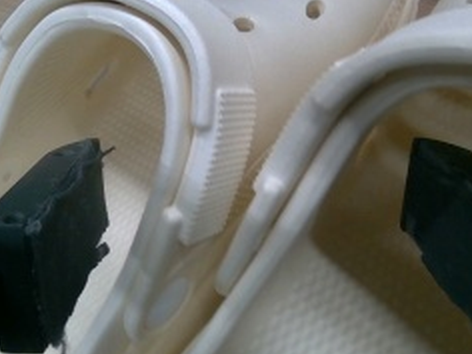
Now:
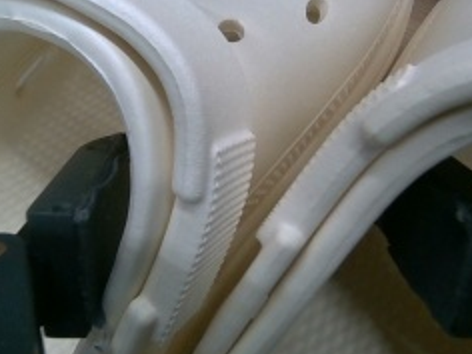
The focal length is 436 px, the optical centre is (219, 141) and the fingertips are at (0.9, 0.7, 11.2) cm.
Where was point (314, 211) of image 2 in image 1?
[290, 164]
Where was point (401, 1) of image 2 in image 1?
[399, 2]
